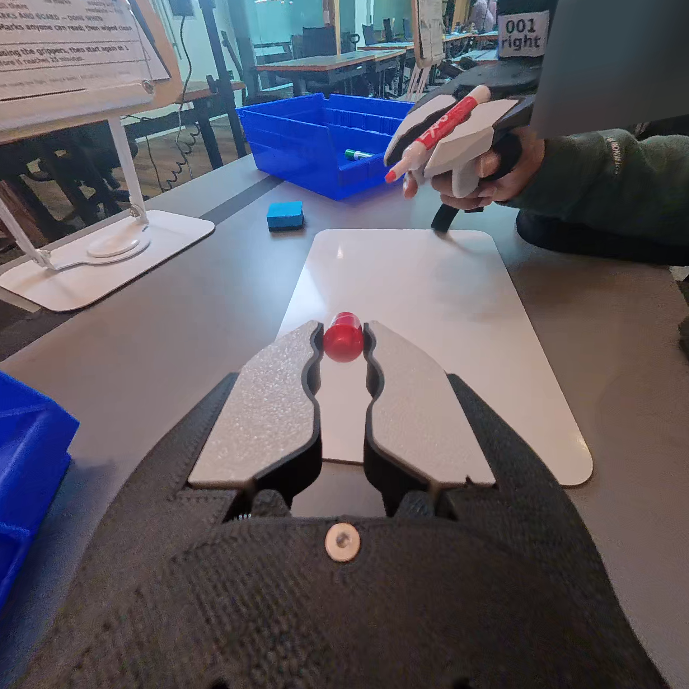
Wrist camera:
<question>Work out how far the marker cap @ (343, 337) is from the camera's viewpoint.</question>
<answer>About 12.2 centimetres.</answer>
<question>Judging by depth only, is the bin @ (298, 149) nearer to the viewer than the grey counter @ (156, 335)?</question>
<answer>Nope</answer>
<question>More than 10 centimetres between the camera and the table @ (168, 354)?</question>
<answer>Yep</answer>
<question>What's the distance from my viewpoint to the point at (175, 471)?</question>
<answer>Depth: 6.5 centimetres.</answer>
<question>What's the range from the camera to the whiteboard @ (429, 317)?</question>
<answer>27.7 centimetres, roughly.</answer>
<question>How far off is the sign holder @ (112, 253) from whoever took this picture?</question>
<answer>Roughly 36.8 centimetres.</answer>
